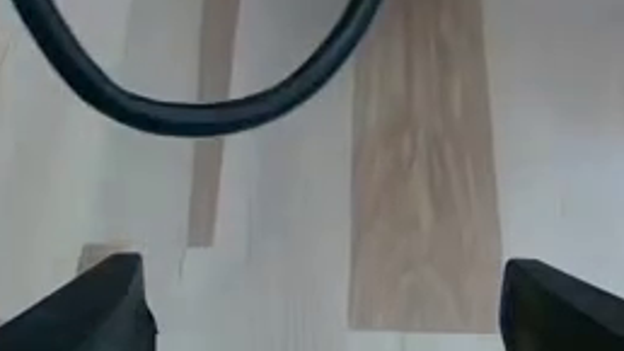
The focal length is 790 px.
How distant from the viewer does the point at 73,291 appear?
91 mm

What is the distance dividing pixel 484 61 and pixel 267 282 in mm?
109

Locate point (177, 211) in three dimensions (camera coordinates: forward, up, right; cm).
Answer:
(25.9, -1.2, -4.5)

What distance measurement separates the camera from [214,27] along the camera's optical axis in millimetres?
295

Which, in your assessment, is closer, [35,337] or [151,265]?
[35,337]

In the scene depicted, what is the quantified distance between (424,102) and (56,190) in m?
0.130

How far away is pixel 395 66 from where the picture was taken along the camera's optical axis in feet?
0.921

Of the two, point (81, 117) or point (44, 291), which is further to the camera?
point (81, 117)

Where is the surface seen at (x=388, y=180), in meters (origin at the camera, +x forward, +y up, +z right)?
(0.259, -0.001, 0.024)

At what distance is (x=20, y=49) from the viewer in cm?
29.7

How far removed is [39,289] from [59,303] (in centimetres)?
17.5

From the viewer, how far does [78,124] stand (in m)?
0.278

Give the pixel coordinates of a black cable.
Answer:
[192, 119]

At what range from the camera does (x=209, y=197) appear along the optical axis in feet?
0.854

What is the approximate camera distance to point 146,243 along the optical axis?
0.254m

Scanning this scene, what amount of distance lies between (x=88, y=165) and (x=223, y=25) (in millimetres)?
74

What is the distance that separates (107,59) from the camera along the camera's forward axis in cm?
29.1
